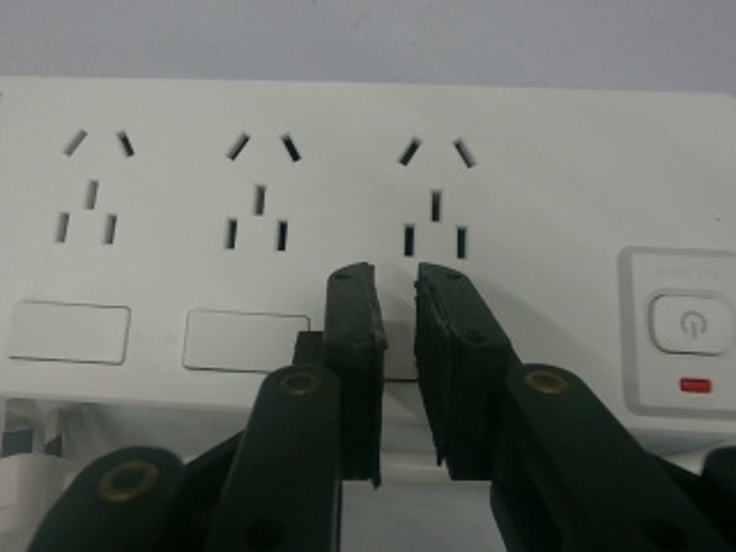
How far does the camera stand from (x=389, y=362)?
0.366 feet

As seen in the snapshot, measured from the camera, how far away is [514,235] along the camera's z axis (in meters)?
0.122

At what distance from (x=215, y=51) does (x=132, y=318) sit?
0.311 ft

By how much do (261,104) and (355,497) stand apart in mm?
108

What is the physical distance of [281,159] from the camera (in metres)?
0.127

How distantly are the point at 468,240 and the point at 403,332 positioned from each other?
2.9cm

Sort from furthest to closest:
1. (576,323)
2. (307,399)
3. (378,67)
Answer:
(378,67) > (576,323) > (307,399)

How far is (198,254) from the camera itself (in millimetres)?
122

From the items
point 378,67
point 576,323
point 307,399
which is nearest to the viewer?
point 307,399

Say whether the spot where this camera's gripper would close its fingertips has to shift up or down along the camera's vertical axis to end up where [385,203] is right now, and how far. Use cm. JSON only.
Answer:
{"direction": "up", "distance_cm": 2.6}

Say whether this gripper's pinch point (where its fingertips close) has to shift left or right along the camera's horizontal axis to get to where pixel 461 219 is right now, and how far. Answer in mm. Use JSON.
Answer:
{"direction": "right", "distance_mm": 18}

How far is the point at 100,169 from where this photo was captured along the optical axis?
12.7cm

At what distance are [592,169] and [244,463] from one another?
0.109 m

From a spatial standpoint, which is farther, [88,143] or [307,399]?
[88,143]

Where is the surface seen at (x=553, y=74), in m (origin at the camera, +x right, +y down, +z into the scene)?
(0.058, -0.063, 0.159)

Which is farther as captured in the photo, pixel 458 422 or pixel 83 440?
pixel 83 440

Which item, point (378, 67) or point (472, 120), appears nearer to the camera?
point (472, 120)

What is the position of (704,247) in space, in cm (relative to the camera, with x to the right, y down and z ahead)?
(8.0, -0.7, 12.1)

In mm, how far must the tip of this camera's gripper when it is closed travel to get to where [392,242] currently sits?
19

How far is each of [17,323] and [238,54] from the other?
0.104m

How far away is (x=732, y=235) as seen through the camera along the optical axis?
12.2 cm

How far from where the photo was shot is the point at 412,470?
0.128m

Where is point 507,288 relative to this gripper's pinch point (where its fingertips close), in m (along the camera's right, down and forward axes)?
(0.028, -0.006, 0.007)

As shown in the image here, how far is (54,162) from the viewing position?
0.128 metres

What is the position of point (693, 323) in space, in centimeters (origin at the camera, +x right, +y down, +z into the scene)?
(7.4, 1.1, 11.5)

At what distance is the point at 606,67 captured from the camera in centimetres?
15.9

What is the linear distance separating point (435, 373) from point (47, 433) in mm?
110
